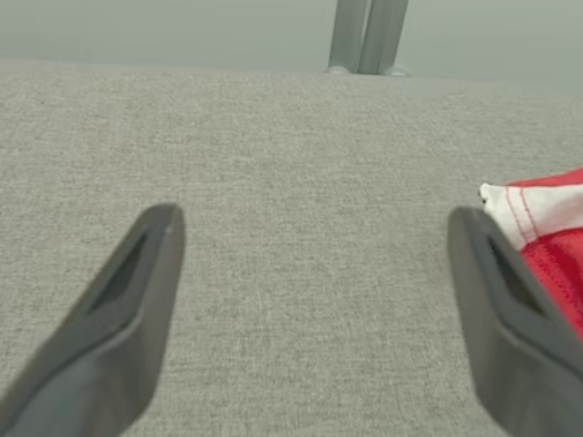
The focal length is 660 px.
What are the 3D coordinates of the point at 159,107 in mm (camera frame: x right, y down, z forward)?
(-69, -59, 346)

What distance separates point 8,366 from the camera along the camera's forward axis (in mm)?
207

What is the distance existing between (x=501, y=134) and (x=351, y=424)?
21.4 cm

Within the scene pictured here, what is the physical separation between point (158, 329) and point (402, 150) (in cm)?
25.8

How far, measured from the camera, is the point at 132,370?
8.3 centimetres

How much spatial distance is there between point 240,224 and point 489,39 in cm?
55.4

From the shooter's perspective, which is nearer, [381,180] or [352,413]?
[352,413]

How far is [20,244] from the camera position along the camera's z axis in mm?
248

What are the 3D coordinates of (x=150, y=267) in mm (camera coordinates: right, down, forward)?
(-19, 7, 91)

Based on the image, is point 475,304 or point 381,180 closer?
point 475,304

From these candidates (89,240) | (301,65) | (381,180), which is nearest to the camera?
(89,240)

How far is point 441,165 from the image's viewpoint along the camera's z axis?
0.323 metres

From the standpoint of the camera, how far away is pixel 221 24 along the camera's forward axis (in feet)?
2.192

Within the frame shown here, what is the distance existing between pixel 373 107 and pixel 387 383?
0.197 m

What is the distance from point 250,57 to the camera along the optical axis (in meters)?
0.694

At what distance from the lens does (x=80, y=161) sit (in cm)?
29.4

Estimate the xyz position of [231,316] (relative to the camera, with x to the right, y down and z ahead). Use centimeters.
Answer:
(-2.1, 3.4, 23.1)

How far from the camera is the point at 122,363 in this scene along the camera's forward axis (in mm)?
81

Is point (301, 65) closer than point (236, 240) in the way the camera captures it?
No

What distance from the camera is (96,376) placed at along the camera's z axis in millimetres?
77

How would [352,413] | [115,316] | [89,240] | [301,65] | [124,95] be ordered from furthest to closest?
1. [301,65]
2. [124,95]
3. [89,240]
4. [352,413]
5. [115,316]

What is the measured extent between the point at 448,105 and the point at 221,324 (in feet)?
0.734

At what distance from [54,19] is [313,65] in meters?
0.268
